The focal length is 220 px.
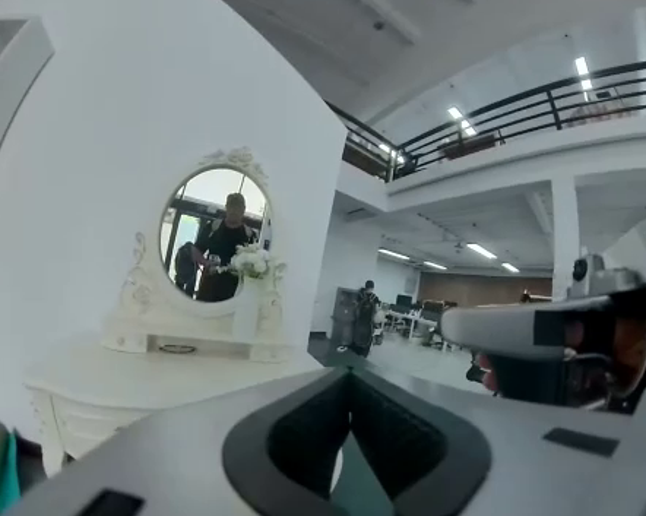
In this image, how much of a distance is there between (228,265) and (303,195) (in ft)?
1.544

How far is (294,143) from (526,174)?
2.169m

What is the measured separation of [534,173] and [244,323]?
2.606 metres

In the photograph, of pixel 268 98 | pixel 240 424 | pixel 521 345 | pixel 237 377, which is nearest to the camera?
pixel 240 424

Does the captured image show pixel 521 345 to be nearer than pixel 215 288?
Yes

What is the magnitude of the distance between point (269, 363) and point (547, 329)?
0.945 meters

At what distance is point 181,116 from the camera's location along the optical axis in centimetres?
75.9

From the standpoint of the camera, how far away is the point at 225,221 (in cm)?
88.6

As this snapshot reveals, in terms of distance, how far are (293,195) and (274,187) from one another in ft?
0.318

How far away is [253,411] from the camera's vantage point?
0.067 m

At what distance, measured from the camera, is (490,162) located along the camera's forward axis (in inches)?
72.04

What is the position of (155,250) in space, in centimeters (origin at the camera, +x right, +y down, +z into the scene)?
(-63.1, -2.8, 74.3)

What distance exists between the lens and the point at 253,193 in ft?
3.062

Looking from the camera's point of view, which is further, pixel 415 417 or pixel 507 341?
pixel 507 341

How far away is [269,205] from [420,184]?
8.021ft

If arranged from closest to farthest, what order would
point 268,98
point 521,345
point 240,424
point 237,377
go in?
point 240,424 → point 521,345 → point 237,377 → point 268,98

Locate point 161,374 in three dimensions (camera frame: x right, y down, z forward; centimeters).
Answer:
(-51.9, 36.4, 58.0)

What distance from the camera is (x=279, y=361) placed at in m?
0.878

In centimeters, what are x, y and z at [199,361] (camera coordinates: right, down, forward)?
(-46.7, 38.2, 73.8)

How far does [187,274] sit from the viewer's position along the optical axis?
81.0 centimetres

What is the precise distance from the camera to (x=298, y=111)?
1036 mm

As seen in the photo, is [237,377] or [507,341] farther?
[237,377]

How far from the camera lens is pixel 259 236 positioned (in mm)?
943
